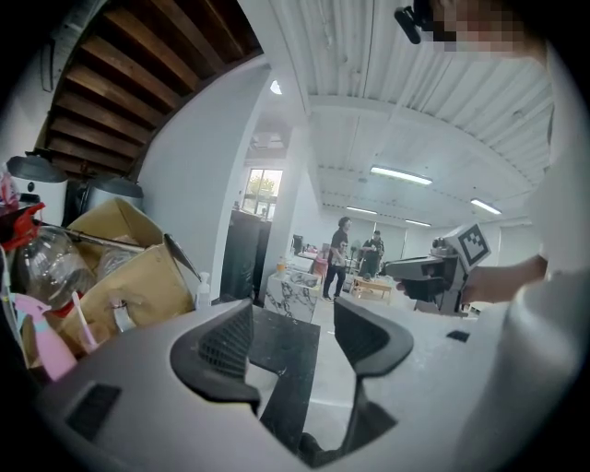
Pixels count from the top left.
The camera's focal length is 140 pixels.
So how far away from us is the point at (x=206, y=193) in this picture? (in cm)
Approximately 86.4 centimetres.
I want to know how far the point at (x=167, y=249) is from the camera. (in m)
Depth: 0.308 metres.
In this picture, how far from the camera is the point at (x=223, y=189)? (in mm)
Estimated at 827 millimetres.
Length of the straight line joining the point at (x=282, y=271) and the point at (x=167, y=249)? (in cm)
Around 105.9 centimetres.
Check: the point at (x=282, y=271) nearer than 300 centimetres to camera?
Yes
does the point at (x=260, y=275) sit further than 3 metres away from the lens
No
